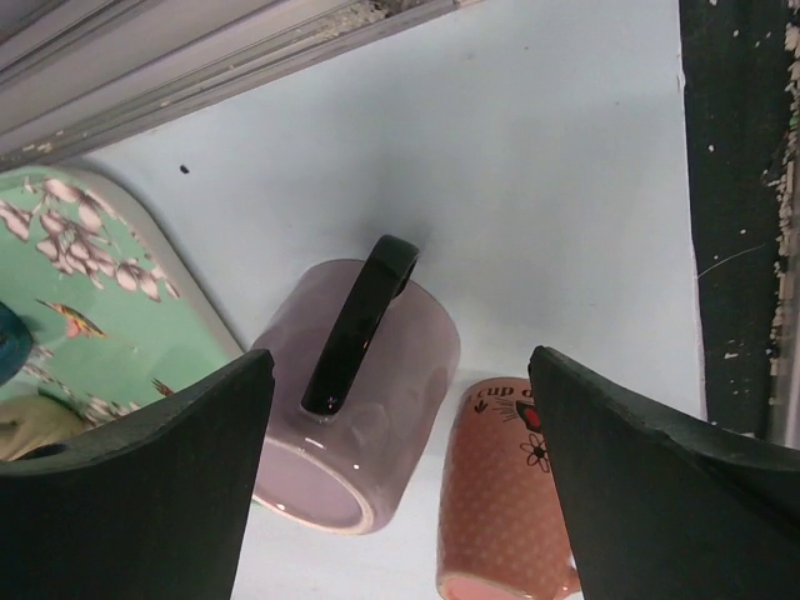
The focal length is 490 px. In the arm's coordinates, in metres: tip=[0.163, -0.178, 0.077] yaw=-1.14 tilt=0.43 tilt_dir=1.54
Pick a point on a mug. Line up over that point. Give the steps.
Mug: at (365, 346)
Spot straight below the gripper: (462, 252)
Offset right in the image ≈ -0.016 m
Offset up in the image ≈ -0.007 m
Image right, in the arm's axes = (cos(yaw), sin(yaw)) = (cos(-1.14), sin(-1.14)) = (0.418, -0.909)
Image up, in the arm's axes = (-sin(yaw), cos(yaw)) = (0.909, 0.418)
Move = offset right × image right + offset up × image up = -0.016 × (0.418, -0.909) + (-0.007) × (0.909, 0.418) = (-0.013, 0.012) m
Goal = tip + move = (0.163, -0.178) + (-0.013, 0.012) = (0.150, -0.166) m
Length of the move = √((-0.013)² + 0.012²) = 0.018 m
Already lined up (within 0.02 m)? 0.018 < 0.02, so yes
